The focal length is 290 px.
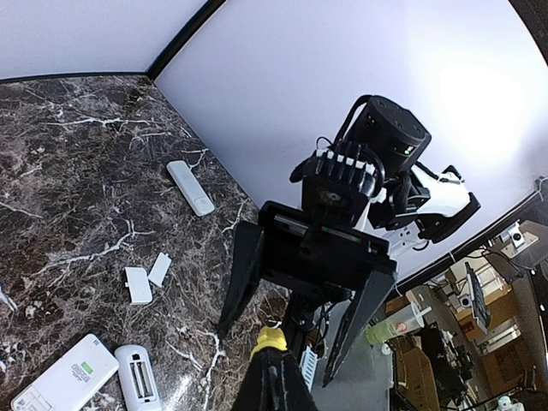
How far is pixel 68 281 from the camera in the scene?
0.31 meters

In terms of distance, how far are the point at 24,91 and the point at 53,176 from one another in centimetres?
20.1

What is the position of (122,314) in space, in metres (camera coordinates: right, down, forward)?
(-0.193, 0.145, 0.344)

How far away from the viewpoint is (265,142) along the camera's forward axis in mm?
810

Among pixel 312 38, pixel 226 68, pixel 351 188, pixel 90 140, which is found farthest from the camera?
pixel 226 68

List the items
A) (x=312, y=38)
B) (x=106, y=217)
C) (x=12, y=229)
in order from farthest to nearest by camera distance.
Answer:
(x=312, y=38)
(x=106, y=217)
(x=12, y=229)

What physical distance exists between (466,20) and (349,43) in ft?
1.10

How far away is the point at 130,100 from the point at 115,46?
147 millimetres

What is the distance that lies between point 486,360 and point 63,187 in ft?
20.28

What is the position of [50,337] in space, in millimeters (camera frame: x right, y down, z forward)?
(-247, 149, 248)

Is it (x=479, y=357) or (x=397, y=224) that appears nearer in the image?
(x=397, y=224)

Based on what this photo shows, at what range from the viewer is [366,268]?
0.19m

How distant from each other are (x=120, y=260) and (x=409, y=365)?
2398 mm

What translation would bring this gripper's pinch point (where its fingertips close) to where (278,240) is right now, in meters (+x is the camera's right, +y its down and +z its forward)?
(0.007, -0.027, 0.140)

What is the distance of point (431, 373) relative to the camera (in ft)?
6.04

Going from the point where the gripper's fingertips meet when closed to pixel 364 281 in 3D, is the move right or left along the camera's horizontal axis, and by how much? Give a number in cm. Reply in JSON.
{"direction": "right", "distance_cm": 6.7}

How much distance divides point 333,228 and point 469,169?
2.269 feet

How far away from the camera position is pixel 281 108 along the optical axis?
0.76 m

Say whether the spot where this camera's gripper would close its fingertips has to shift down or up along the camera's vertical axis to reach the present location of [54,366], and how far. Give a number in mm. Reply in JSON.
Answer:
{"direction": "down", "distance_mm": 114}

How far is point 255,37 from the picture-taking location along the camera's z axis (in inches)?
28.01

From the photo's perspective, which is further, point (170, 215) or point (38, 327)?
point (170, 215)

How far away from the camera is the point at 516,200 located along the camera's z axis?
64.5cm

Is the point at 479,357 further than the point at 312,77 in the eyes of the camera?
Yes

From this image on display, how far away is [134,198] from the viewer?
18.91 inches

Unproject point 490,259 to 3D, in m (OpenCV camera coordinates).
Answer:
(0.663, 0.155, 0.689)

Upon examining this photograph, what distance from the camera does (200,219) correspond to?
591 millimetres

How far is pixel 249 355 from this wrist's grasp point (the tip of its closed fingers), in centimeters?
43.0
